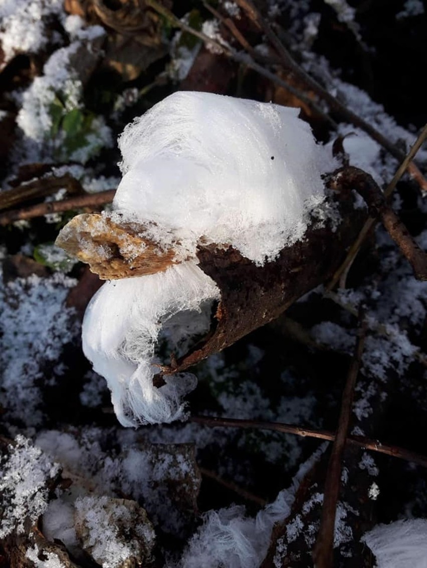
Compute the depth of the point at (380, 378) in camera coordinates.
25 cm
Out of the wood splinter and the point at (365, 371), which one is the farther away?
the point at (365, 371)
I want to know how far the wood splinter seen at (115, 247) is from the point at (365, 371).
11 cm
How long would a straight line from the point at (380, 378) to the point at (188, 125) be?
12 cm
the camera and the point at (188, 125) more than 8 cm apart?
yes
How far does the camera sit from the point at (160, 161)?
20 cm
